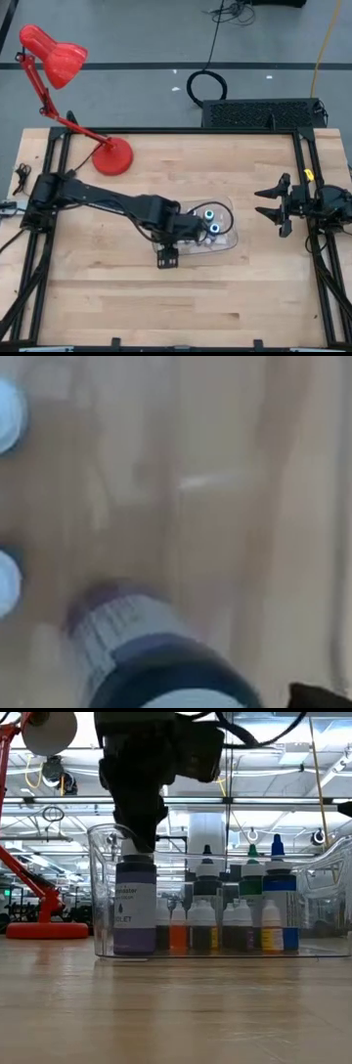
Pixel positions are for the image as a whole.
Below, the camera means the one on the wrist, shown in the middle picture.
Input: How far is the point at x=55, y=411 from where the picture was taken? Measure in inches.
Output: approximately 6.8 in
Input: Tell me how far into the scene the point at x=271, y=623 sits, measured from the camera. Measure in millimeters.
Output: approximately 195 mm
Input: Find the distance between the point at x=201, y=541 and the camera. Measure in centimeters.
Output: approximately 18.6 cm
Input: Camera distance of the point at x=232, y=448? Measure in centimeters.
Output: approximately 18.5 cm
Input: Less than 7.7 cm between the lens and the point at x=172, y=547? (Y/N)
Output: N
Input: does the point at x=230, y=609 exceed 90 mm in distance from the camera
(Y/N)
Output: Y
